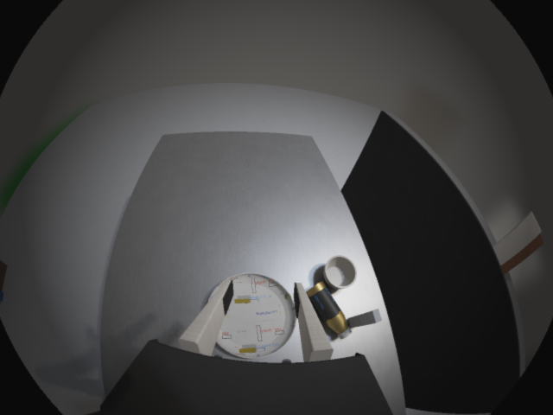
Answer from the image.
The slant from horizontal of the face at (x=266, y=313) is 0 degrees.
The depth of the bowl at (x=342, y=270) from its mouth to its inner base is 3 centimetres.
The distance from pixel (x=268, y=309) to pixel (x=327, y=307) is 12 centimetres.
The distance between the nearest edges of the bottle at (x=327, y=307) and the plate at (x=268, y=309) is 4 centimetres.
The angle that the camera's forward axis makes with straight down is 40 degrees.
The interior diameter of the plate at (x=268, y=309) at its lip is 18 centimetres.
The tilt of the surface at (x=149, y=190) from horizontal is 0 degrees.
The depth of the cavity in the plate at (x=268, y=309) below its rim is 2 centimetres.
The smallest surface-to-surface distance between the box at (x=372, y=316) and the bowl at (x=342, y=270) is 7 centimetres.
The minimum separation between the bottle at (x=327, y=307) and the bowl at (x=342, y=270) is 1 centimetre.
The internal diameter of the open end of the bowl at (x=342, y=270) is 7 centimetres.
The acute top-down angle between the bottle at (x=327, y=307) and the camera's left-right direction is 61 degrees.
